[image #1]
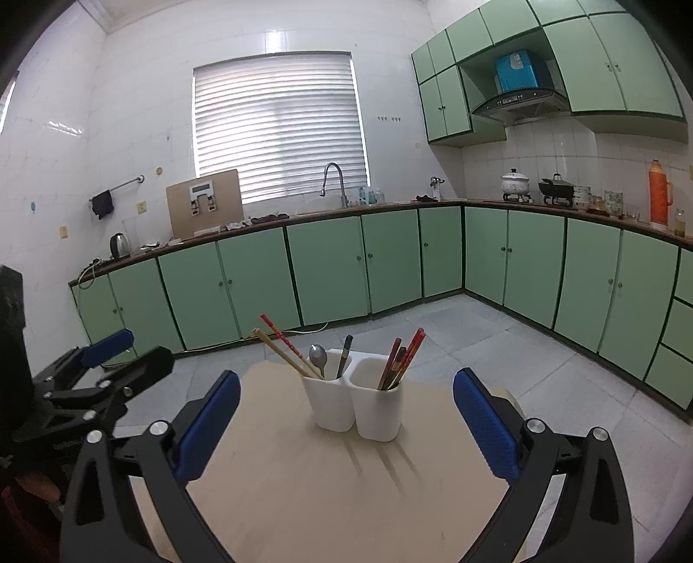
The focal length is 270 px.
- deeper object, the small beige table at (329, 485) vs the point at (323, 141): The point at (323, 141).
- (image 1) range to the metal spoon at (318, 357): 0.41 meters.
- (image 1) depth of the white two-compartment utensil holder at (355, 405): 0.36 meters.
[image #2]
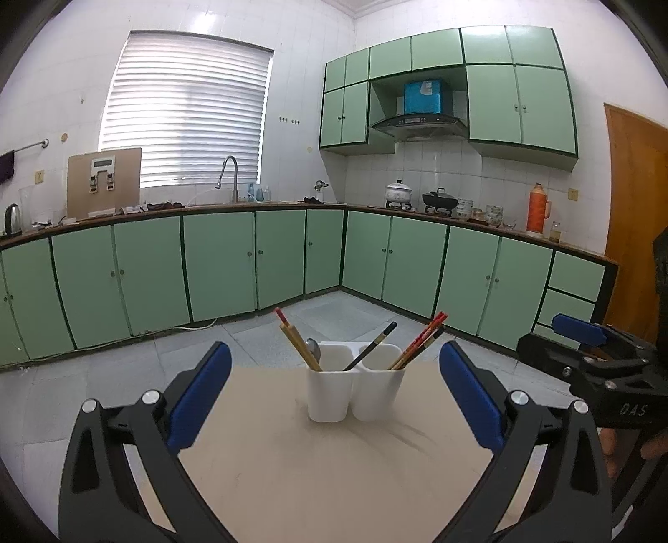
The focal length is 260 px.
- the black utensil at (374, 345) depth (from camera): 0.32 meters.
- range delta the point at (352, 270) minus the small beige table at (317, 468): 1.97 meters.
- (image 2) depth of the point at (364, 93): 1.90 meters.
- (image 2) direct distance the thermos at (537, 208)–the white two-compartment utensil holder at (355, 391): 1.60 meters.
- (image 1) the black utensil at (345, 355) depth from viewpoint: 0.31 meters.
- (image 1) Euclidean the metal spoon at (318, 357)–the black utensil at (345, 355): 0.11 meters.
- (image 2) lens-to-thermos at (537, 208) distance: 1.19 meters.
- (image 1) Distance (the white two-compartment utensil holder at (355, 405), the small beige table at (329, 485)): 0.13 meters.
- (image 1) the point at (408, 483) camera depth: 0.29 meters.
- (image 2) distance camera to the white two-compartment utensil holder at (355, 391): 0.37 meters.
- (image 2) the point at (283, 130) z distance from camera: 2.12 meters.
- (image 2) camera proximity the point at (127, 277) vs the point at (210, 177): The point at (127, 277).
